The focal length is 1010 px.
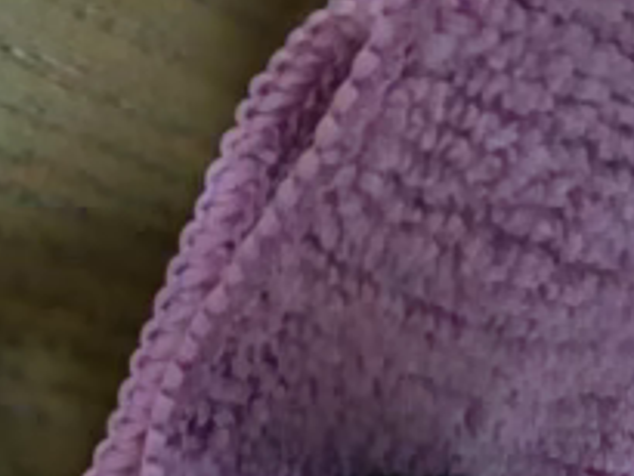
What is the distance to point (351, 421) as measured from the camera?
87mm

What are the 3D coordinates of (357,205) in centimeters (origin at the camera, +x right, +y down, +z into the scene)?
(0.3, -0.3, 8.1)

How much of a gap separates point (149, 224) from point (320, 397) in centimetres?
2.0

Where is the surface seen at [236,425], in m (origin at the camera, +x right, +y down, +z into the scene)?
(-0.006, 0.015, 0.084)

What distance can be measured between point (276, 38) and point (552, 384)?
0.131ft

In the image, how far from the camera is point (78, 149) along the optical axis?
8.2cm

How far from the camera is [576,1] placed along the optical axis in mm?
83

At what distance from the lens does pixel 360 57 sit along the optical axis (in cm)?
7.9

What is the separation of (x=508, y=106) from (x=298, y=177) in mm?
19

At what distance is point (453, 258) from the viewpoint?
8.5 cm

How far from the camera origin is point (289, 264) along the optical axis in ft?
0.265

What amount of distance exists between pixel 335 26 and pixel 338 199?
1.4cm

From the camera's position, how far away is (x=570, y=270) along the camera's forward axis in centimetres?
8.9

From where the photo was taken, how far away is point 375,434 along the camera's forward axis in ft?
0.289

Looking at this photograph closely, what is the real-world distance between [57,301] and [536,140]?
42 mm

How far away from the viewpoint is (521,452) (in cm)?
9.3

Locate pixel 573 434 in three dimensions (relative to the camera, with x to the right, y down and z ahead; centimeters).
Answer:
(2.4, 1.8, 9.4)
